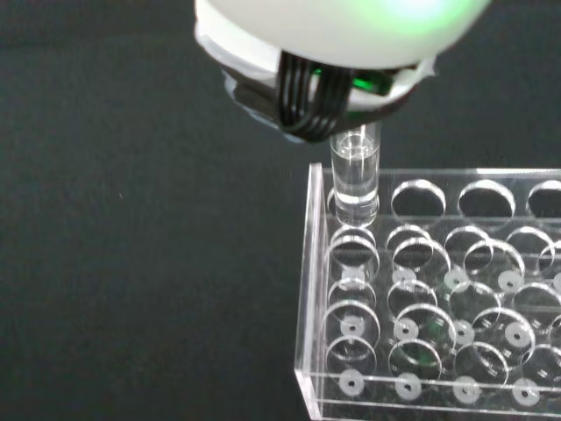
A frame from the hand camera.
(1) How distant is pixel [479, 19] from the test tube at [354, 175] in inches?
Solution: 8.9 inches
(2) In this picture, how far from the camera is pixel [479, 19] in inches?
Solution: 14.0 inches
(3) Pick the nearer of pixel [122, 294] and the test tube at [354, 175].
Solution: The test tube at [354, 175]
